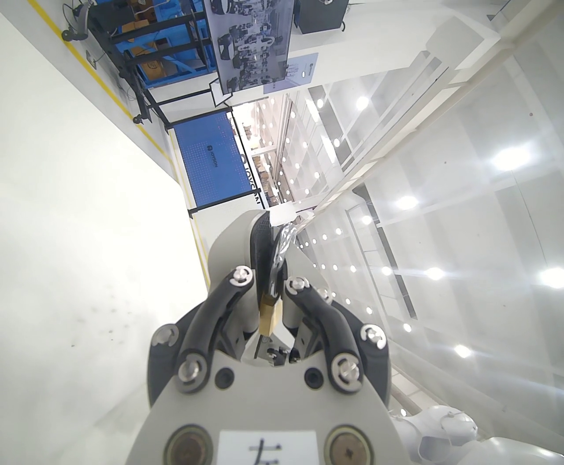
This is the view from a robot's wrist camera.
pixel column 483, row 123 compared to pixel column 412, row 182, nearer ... pixel column 483, row 123
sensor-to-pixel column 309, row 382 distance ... 0.06 m
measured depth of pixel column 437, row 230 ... 3.68 m
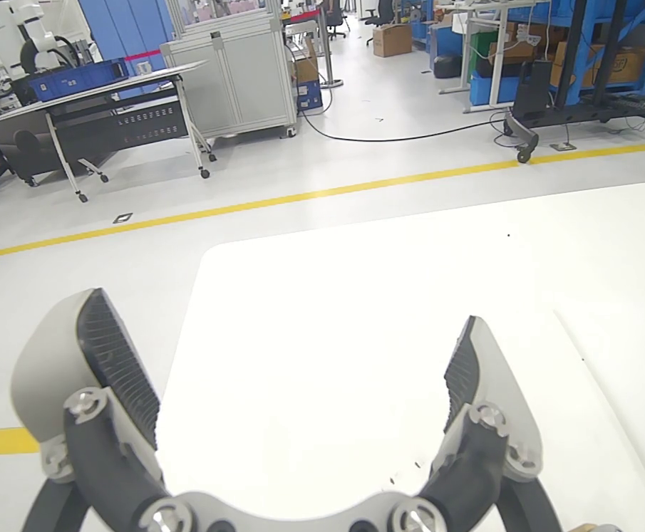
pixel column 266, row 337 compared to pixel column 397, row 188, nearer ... pixel column 266, row 337
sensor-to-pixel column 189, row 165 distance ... 2.92 m
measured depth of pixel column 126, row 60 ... 3.05 m
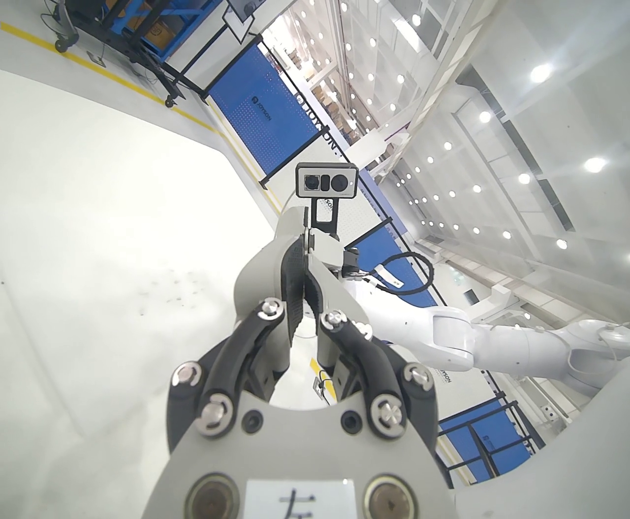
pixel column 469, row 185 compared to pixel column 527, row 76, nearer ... pixel column 527, row 76
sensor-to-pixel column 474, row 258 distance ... 6.03 m
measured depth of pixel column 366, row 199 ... 3.03 m
